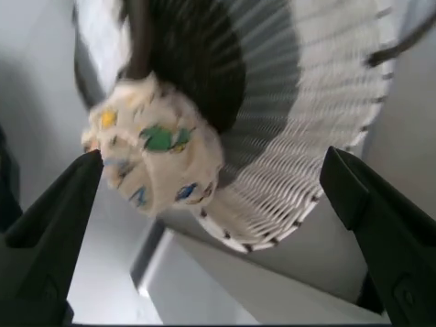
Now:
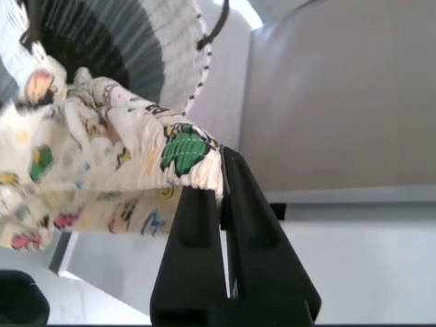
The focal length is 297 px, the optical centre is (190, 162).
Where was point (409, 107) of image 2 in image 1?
out of view
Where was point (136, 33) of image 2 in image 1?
[266, 19]
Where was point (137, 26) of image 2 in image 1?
[270, 10]
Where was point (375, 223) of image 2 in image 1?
out of view
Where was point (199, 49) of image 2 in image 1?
[369, 64]
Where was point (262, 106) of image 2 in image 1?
[407, 108]
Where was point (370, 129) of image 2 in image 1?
out of view
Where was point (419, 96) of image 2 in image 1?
out of view
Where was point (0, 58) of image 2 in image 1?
[96, 70]
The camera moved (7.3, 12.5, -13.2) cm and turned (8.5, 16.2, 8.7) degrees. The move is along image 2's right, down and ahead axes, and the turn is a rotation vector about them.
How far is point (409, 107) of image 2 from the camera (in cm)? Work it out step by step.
Same point in image 1: out of view, so can't triangulate
Depth ≈ 79.4 cm
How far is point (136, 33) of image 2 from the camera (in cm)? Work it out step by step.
Same point in image 1: (266, 19)
Lens distortion: small
Without the rotation = (266, 19) rotated by (-8.5, -16.2, -8.7) degrees = (161, 70)
Shift in y = 70 - 33 = 37 px
Pixels from centre = 70 - 162 = -92 px
Depth = (focal length * move down - pixels from centre * move ahead) / shift = (297 * 12.5 - (-92) * (-13.2)) / 37 = (3712.5 - 1214.4) / 37 = 2498.1 / 37 = 67.5 cm
